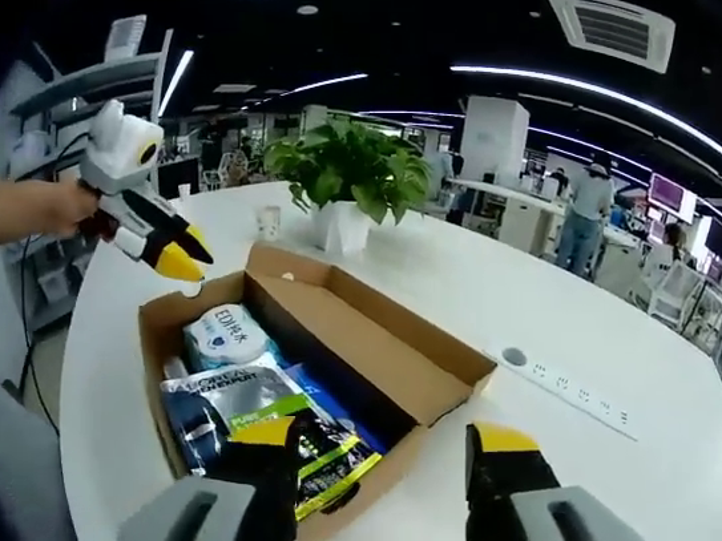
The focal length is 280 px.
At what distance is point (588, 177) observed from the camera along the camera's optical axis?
69.96 inches

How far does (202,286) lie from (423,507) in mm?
338

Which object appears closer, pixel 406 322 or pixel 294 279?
pixel 406 322

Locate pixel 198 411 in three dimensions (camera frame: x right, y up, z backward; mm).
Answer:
(-126, -103, -167)

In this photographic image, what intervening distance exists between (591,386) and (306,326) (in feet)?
1.365

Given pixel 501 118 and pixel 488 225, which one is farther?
pixel 501 118

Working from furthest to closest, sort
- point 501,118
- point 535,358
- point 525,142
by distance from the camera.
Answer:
point 525,142 > point 501,118 > point 535,358

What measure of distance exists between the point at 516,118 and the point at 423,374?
5.846 m

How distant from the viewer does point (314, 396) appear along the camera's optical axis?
21.9 cm

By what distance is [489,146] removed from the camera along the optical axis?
470.7cm

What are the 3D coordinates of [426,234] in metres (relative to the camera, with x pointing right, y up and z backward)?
(0.203, 0.114, -0.859)

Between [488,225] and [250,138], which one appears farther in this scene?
[250,138]

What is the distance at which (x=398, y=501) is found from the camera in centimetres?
17.6

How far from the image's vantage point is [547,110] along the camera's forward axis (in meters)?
4.147

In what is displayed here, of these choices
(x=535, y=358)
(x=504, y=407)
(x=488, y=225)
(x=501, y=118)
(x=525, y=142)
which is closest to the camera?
(x=504, y=407)

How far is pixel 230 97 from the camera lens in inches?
198.00

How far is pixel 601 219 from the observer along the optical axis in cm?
184.7

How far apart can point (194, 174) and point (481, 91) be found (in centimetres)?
518.4

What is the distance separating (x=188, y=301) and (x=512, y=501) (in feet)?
1.173

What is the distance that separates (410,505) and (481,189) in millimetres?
3371

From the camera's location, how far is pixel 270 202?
1111 millimetres

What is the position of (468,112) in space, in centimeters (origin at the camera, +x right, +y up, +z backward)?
(212.9, 331.2, -480.7)

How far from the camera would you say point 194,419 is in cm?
15.9
